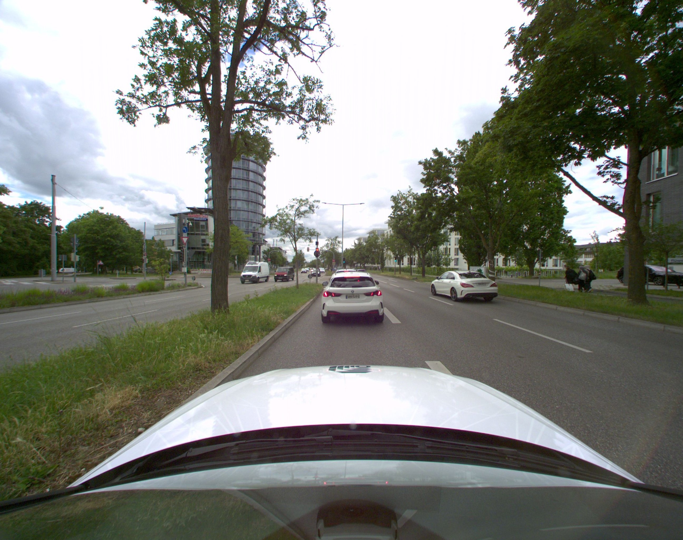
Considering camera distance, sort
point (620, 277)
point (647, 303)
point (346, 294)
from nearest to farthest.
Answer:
point (346, 294), point (647, 303), point (620, 277)

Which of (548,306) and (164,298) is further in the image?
(164,298)

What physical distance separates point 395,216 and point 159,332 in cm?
3011

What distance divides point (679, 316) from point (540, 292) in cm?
644

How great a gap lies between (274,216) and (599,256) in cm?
3873

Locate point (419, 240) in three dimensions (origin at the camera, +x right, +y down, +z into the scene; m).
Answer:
(9.12, -3.40, 31.78)

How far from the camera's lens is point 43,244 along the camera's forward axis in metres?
56.7

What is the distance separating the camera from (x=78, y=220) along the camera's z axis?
5526cm

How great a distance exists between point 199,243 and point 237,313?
226ft

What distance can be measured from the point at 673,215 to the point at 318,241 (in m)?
23.5

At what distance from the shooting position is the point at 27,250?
49906 millimetres

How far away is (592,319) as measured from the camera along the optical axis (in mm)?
7297

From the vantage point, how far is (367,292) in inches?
276

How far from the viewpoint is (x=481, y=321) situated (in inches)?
285

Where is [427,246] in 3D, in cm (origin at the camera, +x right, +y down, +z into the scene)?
(1027, -276, 3226)

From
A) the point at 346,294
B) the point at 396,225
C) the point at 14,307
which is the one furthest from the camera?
the point at 396,225

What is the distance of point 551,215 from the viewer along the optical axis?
92.4 ft

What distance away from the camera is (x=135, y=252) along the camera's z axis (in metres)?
50.8

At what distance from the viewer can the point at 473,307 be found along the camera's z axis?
9719mm

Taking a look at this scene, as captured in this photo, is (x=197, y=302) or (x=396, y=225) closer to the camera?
(x=197, y=302)

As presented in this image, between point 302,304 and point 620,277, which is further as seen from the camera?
point 620,277

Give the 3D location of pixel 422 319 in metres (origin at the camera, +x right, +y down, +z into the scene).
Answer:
(2.27, 1.51, 7.60)

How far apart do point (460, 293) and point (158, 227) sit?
94.1m
